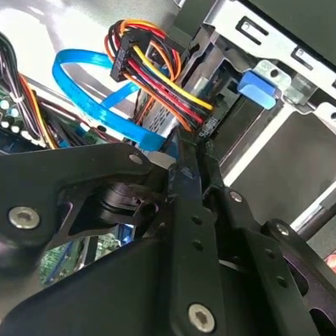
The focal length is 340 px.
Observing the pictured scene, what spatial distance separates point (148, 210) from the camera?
118 millimetres

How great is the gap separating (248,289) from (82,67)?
0.845 ft

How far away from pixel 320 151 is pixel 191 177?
0.11 m

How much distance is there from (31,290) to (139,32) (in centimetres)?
12.9

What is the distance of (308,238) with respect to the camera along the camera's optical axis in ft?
0.56

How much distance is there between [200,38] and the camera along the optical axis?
7.67 inches

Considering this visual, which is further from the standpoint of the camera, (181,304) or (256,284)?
(256,284)

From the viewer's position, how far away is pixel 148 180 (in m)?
0.12

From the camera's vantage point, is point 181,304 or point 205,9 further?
point 205,9

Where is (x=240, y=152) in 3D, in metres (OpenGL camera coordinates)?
(0.036, 0.007, -0.166)

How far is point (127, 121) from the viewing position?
16.0 cm

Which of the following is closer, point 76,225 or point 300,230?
point 76,225

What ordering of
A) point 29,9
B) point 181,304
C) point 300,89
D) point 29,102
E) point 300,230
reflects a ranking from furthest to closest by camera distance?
point 29,9, point 29,102, point 300,230, point 300,89, point 181,304

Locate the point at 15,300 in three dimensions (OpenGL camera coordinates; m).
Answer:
(-0.031, -0.026, -0.067)

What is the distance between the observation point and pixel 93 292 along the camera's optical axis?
0.07 m

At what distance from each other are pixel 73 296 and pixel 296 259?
0.08 m

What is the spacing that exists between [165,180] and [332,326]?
0.235 feet

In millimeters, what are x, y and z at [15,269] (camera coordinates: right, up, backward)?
(-32, -21, -70)

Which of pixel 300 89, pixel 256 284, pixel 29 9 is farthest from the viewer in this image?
pixel 29 9

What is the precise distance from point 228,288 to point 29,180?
0.06m

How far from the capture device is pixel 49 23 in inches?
10.86

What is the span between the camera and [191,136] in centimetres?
15.6

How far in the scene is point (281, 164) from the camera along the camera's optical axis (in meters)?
0.23
